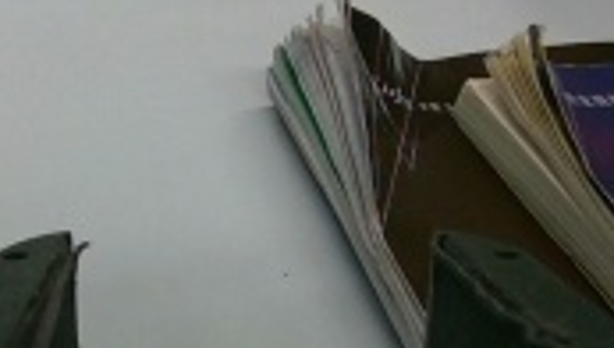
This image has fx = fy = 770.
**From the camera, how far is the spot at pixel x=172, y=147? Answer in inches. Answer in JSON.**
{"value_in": 7.1}

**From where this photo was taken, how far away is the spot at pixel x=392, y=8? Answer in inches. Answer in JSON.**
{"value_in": 9.6}

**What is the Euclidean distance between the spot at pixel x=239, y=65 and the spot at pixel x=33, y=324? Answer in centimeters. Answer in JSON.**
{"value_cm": 14.3}

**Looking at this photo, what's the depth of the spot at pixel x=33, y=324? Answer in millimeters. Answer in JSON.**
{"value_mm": 74}

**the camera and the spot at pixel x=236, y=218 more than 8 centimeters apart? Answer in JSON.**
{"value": true}

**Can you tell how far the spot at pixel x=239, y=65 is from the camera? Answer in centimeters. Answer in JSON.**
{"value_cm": 21.0}

